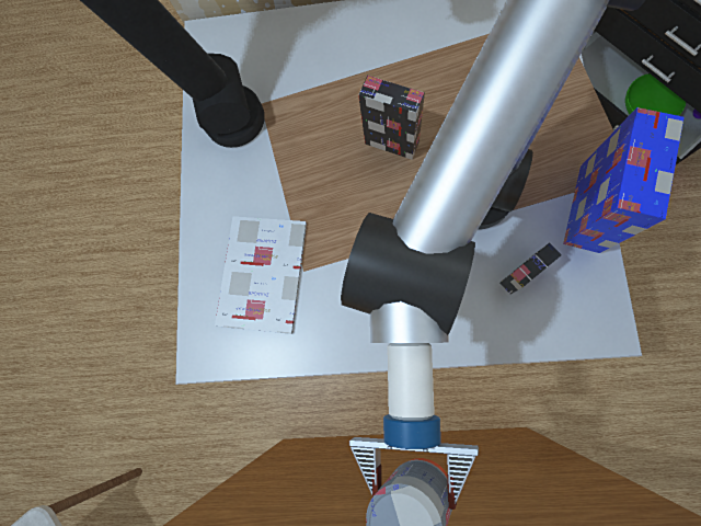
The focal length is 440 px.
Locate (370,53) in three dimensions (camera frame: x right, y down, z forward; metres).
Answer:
(0.042, -0.435, 0.917)

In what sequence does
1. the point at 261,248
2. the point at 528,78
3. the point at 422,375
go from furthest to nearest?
the point at 261,248
the point at 422,375
the point at 528,78

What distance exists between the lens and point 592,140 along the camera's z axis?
2.726 feet

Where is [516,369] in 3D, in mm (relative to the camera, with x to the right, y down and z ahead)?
(577, 371, 1537)

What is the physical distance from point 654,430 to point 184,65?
1.707 meters

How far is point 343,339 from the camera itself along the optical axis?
2.617 ft

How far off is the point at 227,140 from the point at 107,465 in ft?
4.508

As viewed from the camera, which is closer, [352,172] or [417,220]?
[417,220]

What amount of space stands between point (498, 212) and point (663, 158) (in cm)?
24.8

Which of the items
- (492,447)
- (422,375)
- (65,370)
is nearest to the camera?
(422,375)

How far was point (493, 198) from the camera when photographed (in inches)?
16.48

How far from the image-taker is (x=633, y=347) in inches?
29.43

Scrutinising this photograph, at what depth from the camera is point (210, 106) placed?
30.36 inches

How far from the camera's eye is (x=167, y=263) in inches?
68.73

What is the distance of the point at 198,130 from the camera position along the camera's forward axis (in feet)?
3.009

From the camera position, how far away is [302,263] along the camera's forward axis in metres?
0.834

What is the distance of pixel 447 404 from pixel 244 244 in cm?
102.2

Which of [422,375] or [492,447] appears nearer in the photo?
[422,375]

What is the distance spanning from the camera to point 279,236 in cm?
84.0

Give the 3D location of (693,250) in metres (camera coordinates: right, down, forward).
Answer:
(1.216, -0.045, 1.564)

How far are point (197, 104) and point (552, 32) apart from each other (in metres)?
0.615

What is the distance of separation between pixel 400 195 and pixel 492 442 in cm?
83.9

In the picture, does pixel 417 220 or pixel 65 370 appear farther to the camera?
pixel 65 370
